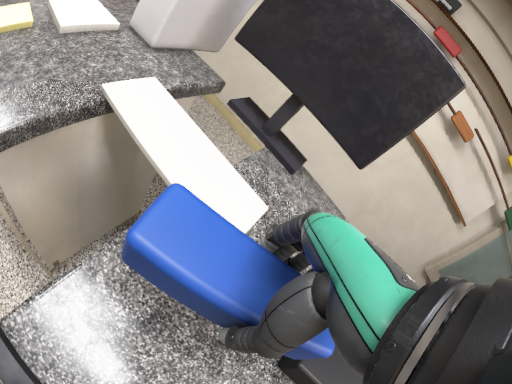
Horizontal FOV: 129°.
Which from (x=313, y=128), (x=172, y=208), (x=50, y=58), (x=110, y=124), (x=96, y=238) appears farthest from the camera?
(x=313, y=128)

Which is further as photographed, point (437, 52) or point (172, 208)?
point (437, 52)

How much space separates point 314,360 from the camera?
0.298m

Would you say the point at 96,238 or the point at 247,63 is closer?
the point at 96,238

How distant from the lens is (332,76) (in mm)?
493

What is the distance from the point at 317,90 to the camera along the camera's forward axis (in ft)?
1.731

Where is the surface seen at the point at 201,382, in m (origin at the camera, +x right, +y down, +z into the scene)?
(-0.078, 0.271, 0.238)

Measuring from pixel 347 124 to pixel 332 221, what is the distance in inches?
19.25

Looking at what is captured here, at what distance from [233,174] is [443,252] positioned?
8.732 feet

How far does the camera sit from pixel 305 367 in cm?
28.1

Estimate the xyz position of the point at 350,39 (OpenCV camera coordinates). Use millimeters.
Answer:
(227, -366, 429)

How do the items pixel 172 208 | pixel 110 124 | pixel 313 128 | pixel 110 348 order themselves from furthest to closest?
pixel 313 128, pixel 110 124, pixel 110 348, pixel 172 208

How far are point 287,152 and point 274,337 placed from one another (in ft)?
2.077

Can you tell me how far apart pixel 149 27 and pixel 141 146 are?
19.66 inches

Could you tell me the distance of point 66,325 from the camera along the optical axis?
0.177 metres

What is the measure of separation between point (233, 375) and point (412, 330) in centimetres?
34.0

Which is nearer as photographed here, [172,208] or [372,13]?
[172,208]

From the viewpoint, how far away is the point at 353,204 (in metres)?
2.253

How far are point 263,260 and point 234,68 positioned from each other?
8.306 feet

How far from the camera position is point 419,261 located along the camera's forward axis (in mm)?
2077

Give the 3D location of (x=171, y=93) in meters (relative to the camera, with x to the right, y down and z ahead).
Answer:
(-0.240, -0.279, 0.574)

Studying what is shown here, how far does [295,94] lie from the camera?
1.840ft

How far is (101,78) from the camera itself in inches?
16.11
